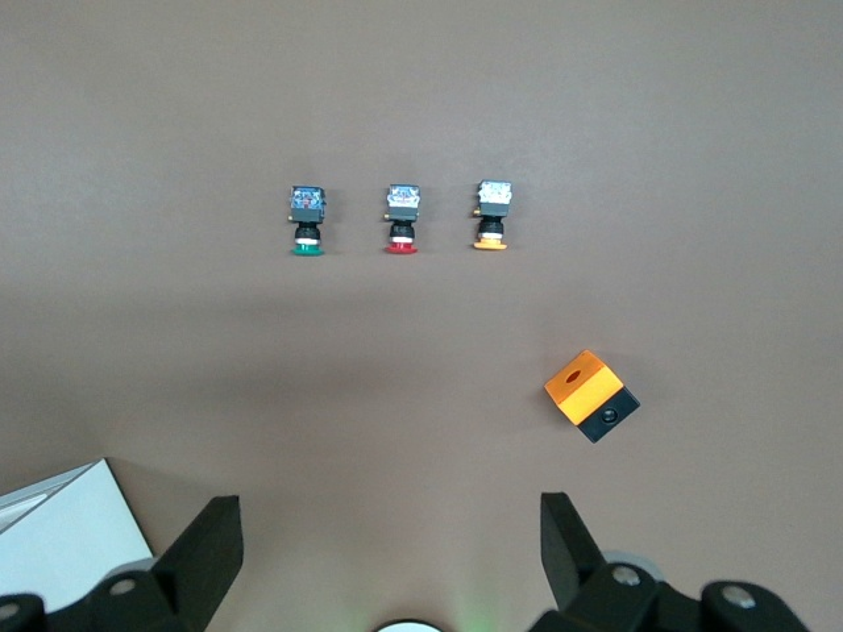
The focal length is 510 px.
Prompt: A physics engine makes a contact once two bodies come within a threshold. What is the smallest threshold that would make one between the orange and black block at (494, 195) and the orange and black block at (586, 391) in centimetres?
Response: 15.9

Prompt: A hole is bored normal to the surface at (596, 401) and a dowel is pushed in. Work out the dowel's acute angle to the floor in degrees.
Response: 90

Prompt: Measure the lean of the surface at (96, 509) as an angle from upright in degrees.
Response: 3

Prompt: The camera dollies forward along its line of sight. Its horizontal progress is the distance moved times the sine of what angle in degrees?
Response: 11

